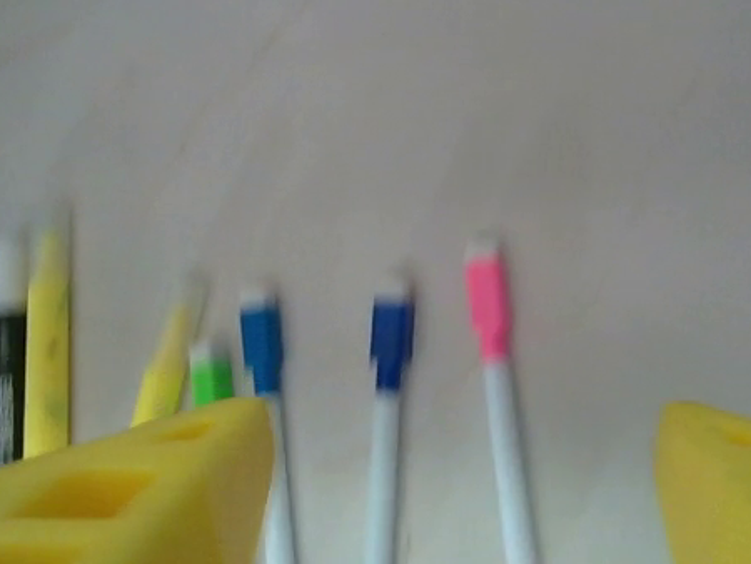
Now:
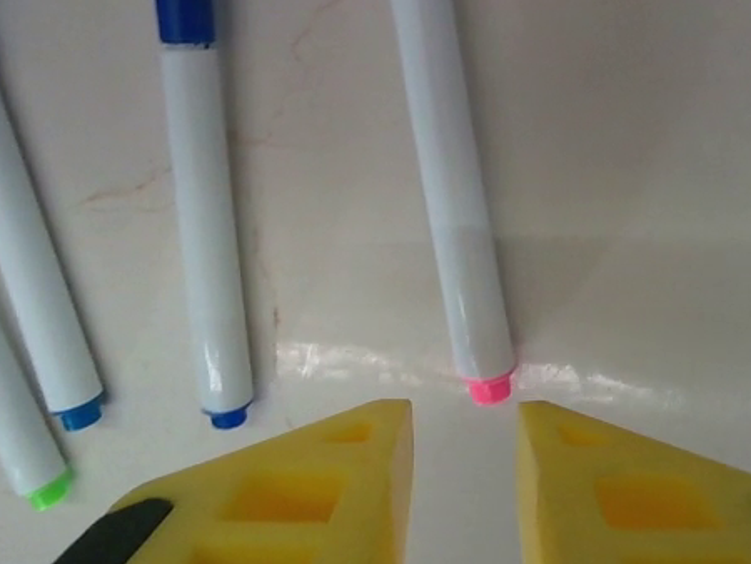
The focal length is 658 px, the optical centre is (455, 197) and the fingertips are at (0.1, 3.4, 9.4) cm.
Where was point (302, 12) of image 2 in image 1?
[441, 382]
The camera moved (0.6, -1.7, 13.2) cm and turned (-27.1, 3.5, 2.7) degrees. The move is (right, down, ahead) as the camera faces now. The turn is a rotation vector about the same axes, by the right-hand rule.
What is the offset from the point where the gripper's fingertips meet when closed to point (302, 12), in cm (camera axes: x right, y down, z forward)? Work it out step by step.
Match in image 1: (441, 382)
Lens distortion: small
Corrected for the turn = (441, 382) rotated by (27.1, -3.5, -2.7) degrees = (402, 66)
Parallax in x = 402 − 302 = 100 px
Pixels from centre = 402 − 455 = -53 px
Depth = (focal length × move right − pixels from centre × move ahead) / parallax = (658 × 0.6 − (-53) × 13.2) / 100 = (394.8 − (-699.6)) / 100 = 1094.4 / 100 = 10.9 cm
Right of the camera = (x − centre x) × depth / focal length = (302 − 455) × 10.9 / 658 = -2.5 cm
Down from the camera = (y − centre y) × depth / focal length = (12 − 197) × 10.9 / 658 = -3.1 cm
Offset = (right, down, depth) − fingertips = (-2.5, -3.1, 10.9) − (0.1, 3.4, 9.4) = (-2.6, -6.5, 1.5) cm
If I closed now, would that point be between the fingertips? no
